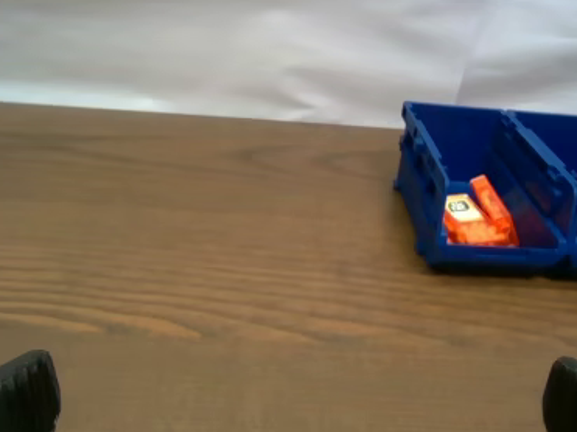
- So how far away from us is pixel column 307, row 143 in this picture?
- In camera coordinates, pixel column 307, row 143 has a depth of 57.2 cm.
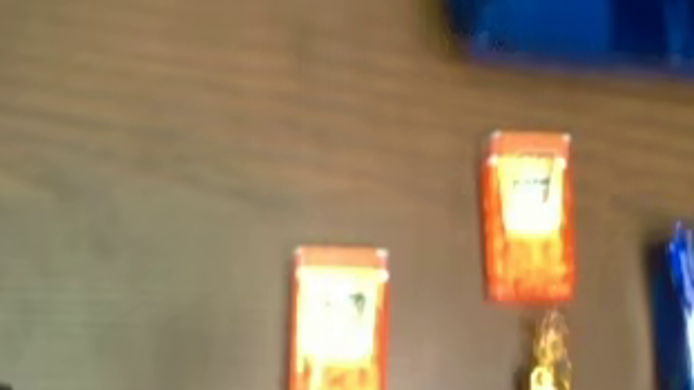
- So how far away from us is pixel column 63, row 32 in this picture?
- In camera coordinates, pixel column 63, row 32 has a depth of 30.8 cm.
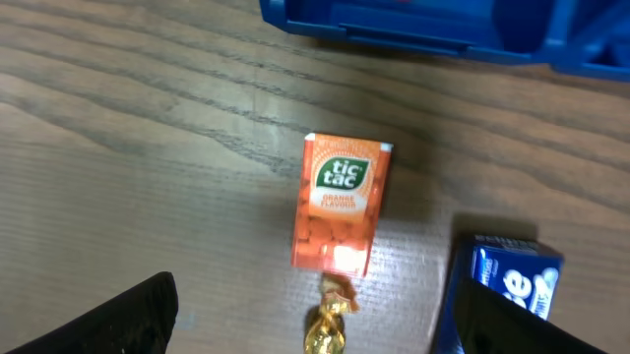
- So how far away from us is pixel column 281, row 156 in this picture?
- In camera coordinates, pixel column 281, row 156 has a depth of 16.3 cm.
